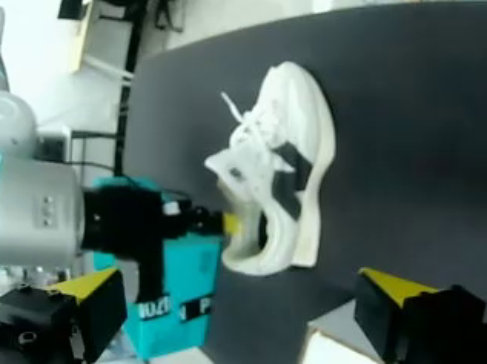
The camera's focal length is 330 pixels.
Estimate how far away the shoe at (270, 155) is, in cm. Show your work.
Actual size ≈ 27.9 cm
Opposite edges: (250, 274), (286, 64)
Size in the image = sqrt((286 - 250)^2 + (274 - 64)^2) = 213 px
Depth = focal length * actual size / size in the image = 330 * 27.9 / 213 = 43.2 cm
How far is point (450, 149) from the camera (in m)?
0.294
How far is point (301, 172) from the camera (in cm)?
40.0
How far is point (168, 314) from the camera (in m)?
0.566
